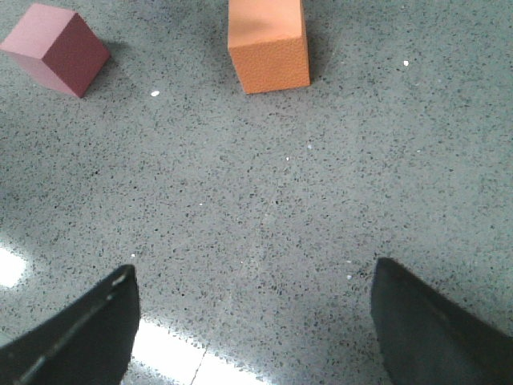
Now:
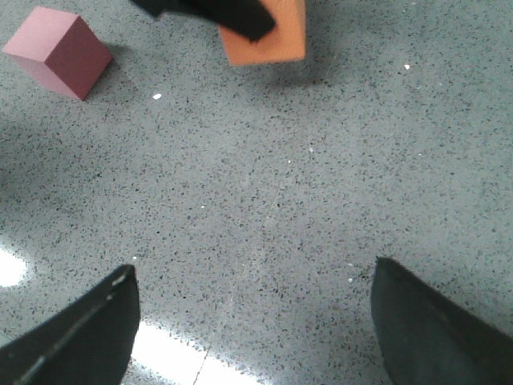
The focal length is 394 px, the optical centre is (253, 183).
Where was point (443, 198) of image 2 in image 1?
[442, 195]
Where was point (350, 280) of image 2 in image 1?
[349, 277]
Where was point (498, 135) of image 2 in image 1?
[497, 132]
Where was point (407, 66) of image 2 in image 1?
[406, 63]
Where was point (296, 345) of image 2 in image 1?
[295, 342]
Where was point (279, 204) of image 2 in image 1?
[277, 202]
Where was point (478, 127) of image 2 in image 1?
[477, 124]
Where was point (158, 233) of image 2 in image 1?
[156, 230]
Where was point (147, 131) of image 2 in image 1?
[145, 128]
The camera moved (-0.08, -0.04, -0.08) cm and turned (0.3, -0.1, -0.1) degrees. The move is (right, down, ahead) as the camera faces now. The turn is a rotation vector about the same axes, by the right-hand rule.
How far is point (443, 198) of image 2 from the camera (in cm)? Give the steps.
Same point in image 1: (442, 195)
Lens distortion: small
Without the rotation = (442, 195) rotated by (-0.3, 0.1, 0.1) degrees = (443, 197)
Disparity in y = 197 - 198 = -1 px, too small to triangulate
Depth ≈ 29.0 cm
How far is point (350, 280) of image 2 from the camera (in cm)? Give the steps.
Same point in image 1: (349, 277)
Lens distortion: small
Without the rotation = (349, 277) rotated by (-0.3, 0.1, 0.1) degrees = (350, 279)
Disparity in y = 279 - 280 = -1 px, too small to triangulate
Depth ≈ 28.0 cm
